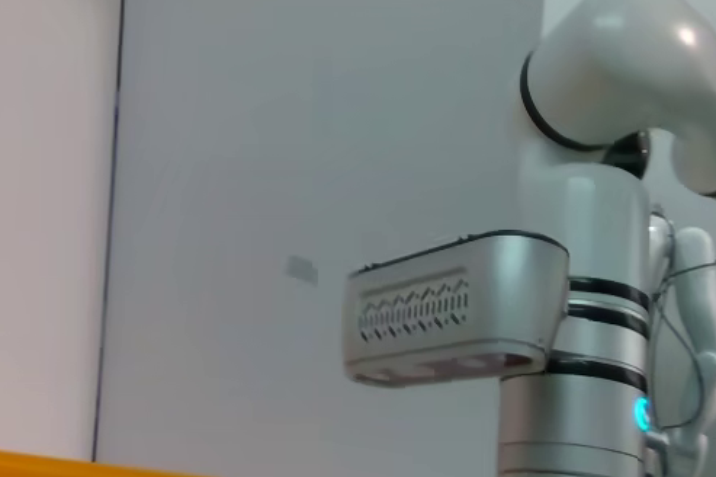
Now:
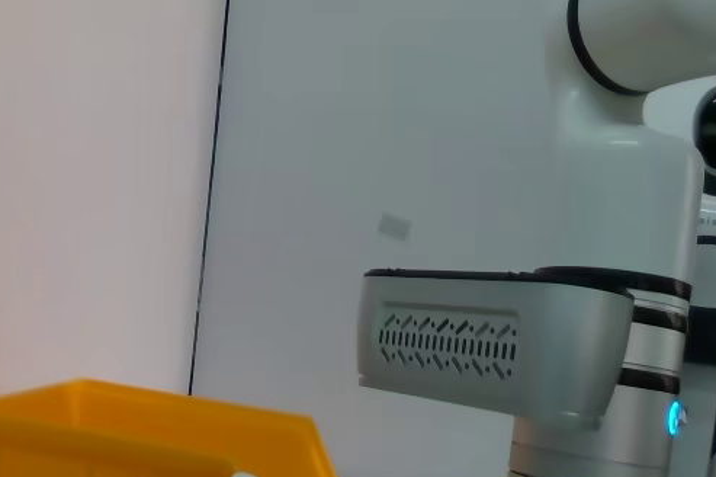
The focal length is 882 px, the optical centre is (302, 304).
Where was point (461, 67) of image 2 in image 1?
[363, 109]
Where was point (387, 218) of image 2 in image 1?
[294, 260]
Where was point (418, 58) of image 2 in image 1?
[321, 100]
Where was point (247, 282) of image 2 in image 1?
[153, 330]
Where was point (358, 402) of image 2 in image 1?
[271, 450]
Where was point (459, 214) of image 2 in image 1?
[367, 256]
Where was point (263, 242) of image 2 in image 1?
[168, 288]
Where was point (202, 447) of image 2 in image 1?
out of view
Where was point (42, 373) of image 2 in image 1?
out of view
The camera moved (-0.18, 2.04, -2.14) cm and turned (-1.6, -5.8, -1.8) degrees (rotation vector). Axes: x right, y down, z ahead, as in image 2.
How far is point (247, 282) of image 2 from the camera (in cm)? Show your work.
In image 1: (153, 330)
Lens distortion: small
Corrected for the turn = (153, 330) rotated by (1.6, 5.8, 1.8) degrees = (243, 302)
Parallax in y = 302 - 282 = 20 px
Pixels from centre = 302 - 304 = -2 px
Depth = (focal length * move down - pixels from centre * move ahead) / parallax = (882 * 2.04 - (-2) * (-2.14)) / 20 = (1799.28 - 4.28) / 20 = 1795 / 20 = 89.8 cm
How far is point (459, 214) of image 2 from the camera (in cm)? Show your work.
In image 1: (367, 256)
Lens distortion: small
Corrected for the turn = (367, 256) rotated by (1.6, 5.8, 1.8) degrees = (460, 234)
Parallax in y = 234 - 214 = 20 px
Pixels from centre = 234 - 304 = -70 px
Depth = (focal length * move down - pixels from centre * move ahead) / parallax = (882 * 2.04 - (-70) * (-2.14)) / 20 = (1799.28 - 149.8) / 20 = 1649.48 / 20 = 82.5 cm
